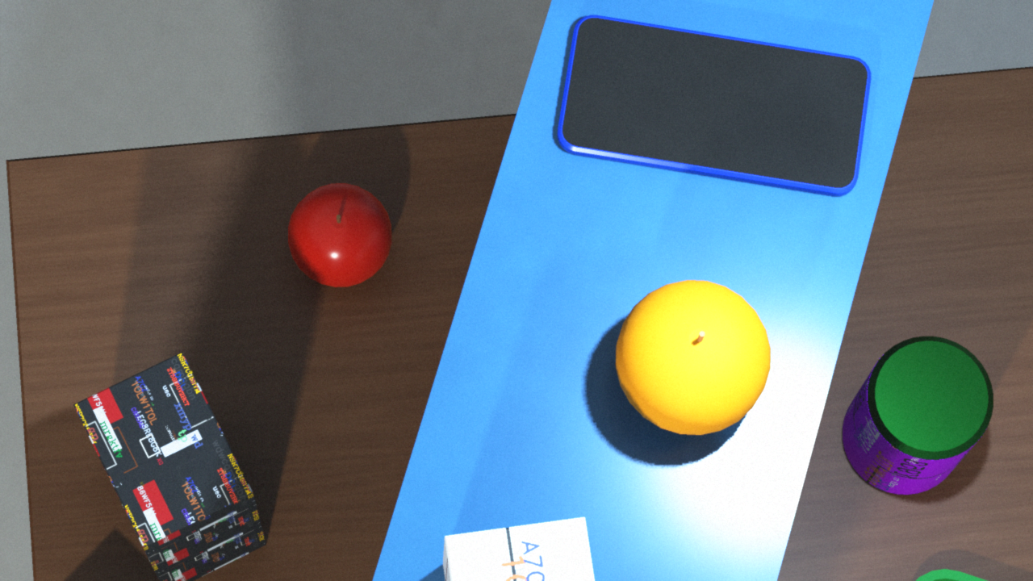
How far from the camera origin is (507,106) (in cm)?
279.7

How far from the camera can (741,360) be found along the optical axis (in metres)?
1.329

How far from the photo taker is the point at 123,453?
162.7 centimetres

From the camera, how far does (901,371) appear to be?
5.593ft

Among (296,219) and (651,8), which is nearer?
(651,8)

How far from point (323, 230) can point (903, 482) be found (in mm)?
380

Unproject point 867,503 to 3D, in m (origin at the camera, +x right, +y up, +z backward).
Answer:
(0.215, -0.130, -1.796)

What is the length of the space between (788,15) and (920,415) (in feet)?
1.136

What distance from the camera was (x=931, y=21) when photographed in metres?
2.836

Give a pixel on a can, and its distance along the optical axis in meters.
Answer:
(917, 415), 1.698 meters

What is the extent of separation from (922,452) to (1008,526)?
5.18 inches

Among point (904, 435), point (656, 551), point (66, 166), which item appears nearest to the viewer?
point (656, 551)

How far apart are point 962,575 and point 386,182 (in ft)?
1.410

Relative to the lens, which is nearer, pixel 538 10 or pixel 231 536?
pixel 231 536

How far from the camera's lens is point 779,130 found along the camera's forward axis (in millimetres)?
1415

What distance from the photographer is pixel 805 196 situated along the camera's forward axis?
4.643ft

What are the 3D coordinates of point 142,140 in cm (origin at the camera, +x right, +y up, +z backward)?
(-35.4, 14.2, -277.5)

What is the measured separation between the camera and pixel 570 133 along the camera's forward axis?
1.411 metres
